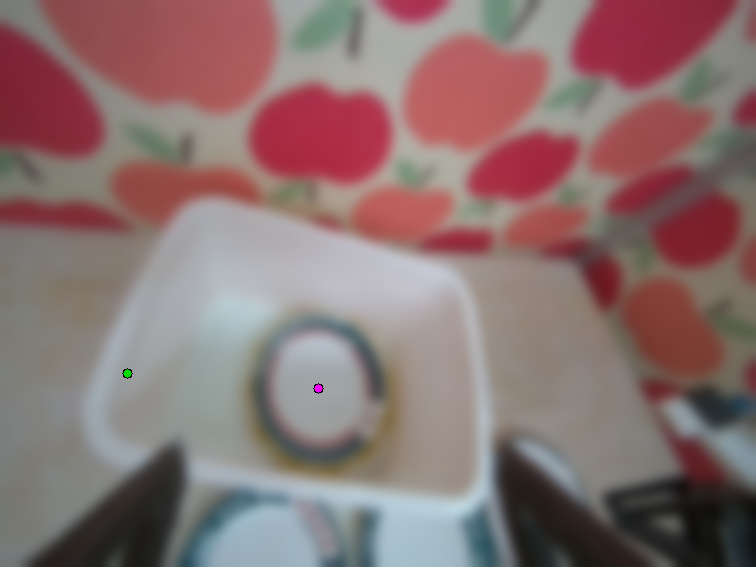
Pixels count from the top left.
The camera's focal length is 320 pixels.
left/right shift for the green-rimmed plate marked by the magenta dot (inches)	left: 1
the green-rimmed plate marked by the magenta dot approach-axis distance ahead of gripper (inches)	10
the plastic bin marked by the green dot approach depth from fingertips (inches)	5
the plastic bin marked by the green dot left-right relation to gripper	left
